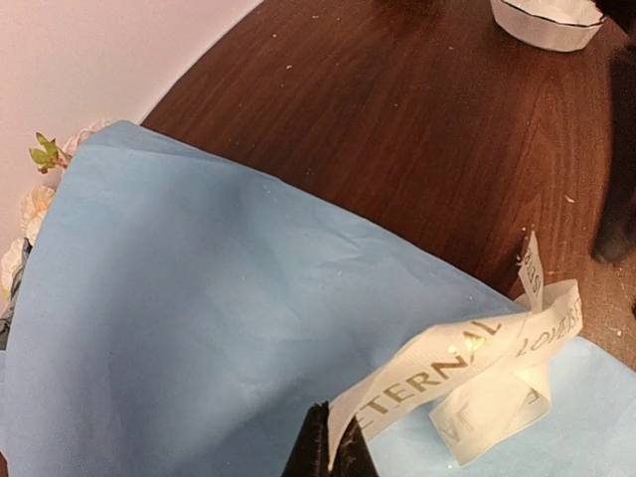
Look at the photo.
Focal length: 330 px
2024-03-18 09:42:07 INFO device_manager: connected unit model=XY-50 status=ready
What depth does the camera see the paper @ (199,298) at? Measure in centimeters.
Answer:
14.7 centimeters
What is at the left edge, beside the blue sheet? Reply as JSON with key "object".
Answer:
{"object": "flowers"}
Is it point (441,181) or point (524,48) that's closer to the camera?
Answer:
point (441,181)
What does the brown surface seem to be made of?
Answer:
It seems to be made of wood, or something with a wood-grain finish.
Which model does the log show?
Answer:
The log shows model XY-50.
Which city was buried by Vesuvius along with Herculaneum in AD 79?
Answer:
Pompeii was buried along with Herculaneum when Vesuvius erupted in AD 79.
Measure how much further back point (334,62) is relative to the ribbon @ (447,373). Measure in centimeters.
Answer:
21.8 centimeters
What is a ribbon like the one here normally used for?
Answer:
Decorating bouquets or gifts
